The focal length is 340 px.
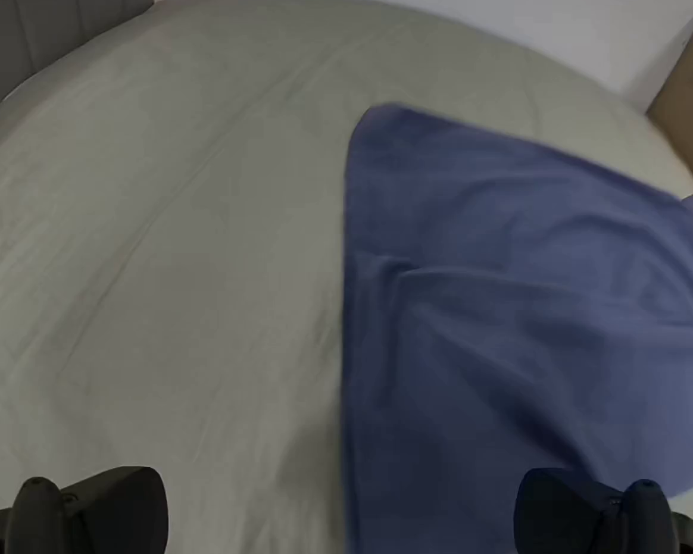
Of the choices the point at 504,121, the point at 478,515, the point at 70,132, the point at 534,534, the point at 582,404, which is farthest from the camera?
the point at 504,121

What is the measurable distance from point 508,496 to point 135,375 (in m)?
0.197

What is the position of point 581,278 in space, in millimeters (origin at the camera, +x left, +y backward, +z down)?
(-174, -213, -3)

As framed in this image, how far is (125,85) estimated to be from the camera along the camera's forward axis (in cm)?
31.3

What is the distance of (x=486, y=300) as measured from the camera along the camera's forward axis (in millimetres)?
192

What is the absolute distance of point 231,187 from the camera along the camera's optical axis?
0.223 metres

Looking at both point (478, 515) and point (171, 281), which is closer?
point (478, 515)

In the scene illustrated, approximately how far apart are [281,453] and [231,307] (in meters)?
0.080

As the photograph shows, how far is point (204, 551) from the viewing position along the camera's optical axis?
10.4 centimetres

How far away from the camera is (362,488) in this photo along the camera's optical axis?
130 millimetres

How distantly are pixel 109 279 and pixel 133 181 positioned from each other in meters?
0.090

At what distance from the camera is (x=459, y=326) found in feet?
0.591

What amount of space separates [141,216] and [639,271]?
0.401 meters

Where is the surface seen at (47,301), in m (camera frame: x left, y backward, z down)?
(0.187, -0.157, 0.010)

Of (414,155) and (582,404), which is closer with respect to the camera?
(582,404)

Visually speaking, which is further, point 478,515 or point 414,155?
point 414,155

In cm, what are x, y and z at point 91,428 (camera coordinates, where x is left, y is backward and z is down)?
(12.7, -12.5, 7.2)

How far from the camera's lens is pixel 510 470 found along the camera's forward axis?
0.137 metres

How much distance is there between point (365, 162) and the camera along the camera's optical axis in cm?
25.0

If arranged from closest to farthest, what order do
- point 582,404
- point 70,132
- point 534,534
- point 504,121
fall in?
1. point 534,534
2. point 582,404
3. point 70,132
4. point 504,121

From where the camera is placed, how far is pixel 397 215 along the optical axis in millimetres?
222

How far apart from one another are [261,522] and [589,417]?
18.8 cm

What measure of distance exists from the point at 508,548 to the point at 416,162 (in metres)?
0.263
